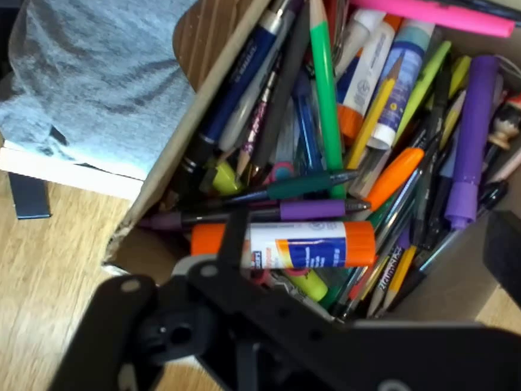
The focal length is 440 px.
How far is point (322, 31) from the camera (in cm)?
22.0
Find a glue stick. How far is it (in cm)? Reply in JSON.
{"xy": [302, 244], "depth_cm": 24.8}
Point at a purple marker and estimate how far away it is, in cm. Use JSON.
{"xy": [475, 135], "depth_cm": 28.4}
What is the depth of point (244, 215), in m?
0.150
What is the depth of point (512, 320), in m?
0.431
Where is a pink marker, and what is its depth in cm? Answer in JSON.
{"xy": [433, 11], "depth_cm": 23.1}
